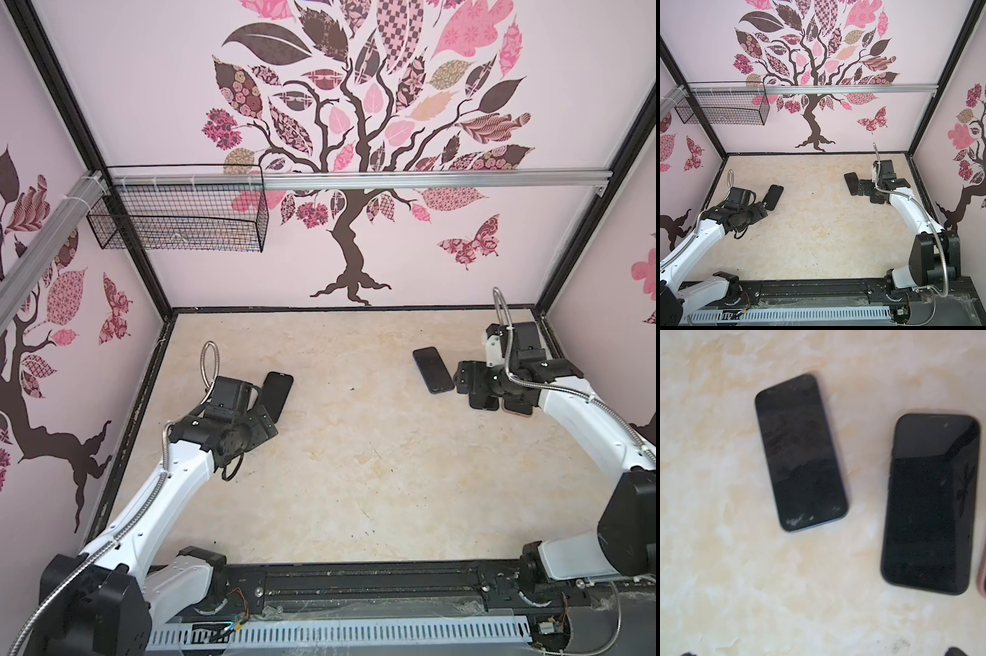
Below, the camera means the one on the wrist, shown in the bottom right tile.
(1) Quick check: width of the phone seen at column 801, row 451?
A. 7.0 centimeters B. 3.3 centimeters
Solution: A.
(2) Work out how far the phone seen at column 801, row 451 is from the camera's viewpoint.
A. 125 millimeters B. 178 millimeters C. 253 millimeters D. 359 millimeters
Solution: C.
